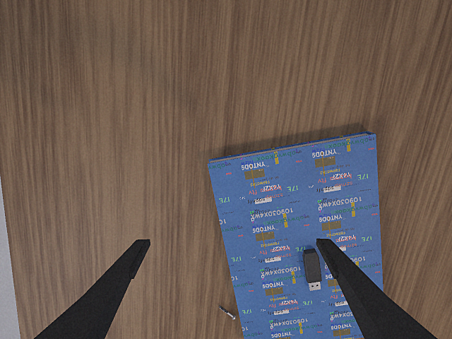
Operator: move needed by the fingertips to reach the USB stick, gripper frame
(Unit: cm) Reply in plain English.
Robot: The hand-frame displacement from the fingertips to the USB stick is 8.6 cm to the right, 9.7 cm down and 10.9 cm forward.
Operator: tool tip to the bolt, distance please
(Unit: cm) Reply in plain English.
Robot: Measured from the fingertips, the bolt is 22.2 cm away.
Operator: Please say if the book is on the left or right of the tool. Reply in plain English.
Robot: With the gripper as reference, the book sits to the right.
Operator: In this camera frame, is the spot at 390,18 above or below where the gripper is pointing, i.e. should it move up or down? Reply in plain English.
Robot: In the gripper's camera frame, the direction toward the spot at 390,18 is up.
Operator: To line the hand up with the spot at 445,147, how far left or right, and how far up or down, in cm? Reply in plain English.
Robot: To point right at the spot at 445,147, I need to shift 22.0 cm to the right and 2.8 cm up.
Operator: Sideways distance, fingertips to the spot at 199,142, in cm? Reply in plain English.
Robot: Measured left/right from the fingertips, the spot at 199,142 sits 3.4 cm to the left.
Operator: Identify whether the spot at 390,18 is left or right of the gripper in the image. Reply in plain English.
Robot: In this image, the spot at 390,18 sits on the gripper's right.
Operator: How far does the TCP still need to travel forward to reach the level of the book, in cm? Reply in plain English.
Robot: Depth-wise, along the approach, the book lies in front of the fingers by 12.1 cm.
